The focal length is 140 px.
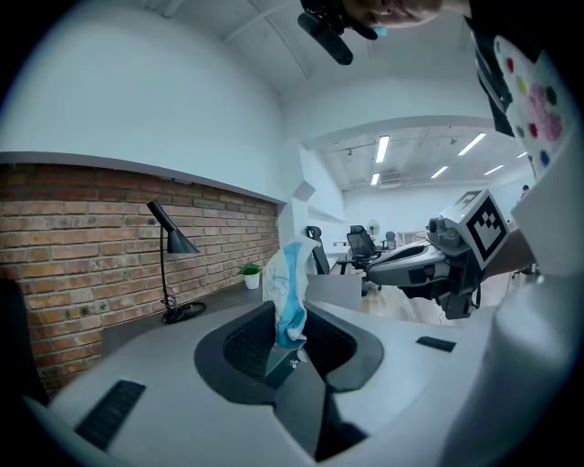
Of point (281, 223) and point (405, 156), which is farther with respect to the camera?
point (405, 156)

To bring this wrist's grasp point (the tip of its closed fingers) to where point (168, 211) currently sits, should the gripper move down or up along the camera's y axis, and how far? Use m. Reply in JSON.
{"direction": "up", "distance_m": 0.170}

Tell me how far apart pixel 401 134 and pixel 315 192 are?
2.927m

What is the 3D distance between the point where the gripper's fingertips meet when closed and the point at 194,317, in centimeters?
67.4

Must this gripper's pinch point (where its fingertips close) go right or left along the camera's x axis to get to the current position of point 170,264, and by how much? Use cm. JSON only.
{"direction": "left", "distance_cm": 64.7}

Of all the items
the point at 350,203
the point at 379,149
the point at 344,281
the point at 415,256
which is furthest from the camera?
the point at 350,203

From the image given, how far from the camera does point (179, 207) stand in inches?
25.23

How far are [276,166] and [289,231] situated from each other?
0.709 m

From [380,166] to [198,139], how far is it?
5740 millimetres

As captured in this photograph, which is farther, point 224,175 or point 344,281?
point 344,281

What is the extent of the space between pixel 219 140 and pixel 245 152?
241 millimetres

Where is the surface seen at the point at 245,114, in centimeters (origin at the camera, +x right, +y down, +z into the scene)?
(-41.2, -103.4, 94.5)

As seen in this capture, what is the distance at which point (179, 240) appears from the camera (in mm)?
502

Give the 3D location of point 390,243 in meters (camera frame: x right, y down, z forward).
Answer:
(4.153, 0.434, 5.134)

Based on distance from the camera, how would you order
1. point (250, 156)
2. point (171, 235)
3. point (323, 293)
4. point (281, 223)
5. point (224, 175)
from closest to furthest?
point (171, 235), point (323, 293), point (224, 175), point (250, 156), point (281, 223)

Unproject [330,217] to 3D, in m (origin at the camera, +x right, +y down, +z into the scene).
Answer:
(1.097, -0.440, 3.833)

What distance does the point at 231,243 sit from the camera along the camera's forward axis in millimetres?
958

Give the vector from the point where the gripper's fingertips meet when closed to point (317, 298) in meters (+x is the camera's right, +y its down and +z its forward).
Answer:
(0.117, 0.281, 0.543)

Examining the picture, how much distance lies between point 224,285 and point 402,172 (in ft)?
23.498

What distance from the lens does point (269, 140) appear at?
1.274 metres

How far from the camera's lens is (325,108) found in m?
1.346

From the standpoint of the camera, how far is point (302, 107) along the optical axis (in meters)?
1.465

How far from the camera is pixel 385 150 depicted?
107.21 inches

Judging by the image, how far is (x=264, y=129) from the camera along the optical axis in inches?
46.85

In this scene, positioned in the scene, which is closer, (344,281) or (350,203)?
(344,281)

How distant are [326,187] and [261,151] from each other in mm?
2668

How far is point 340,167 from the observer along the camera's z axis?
439.0 cm
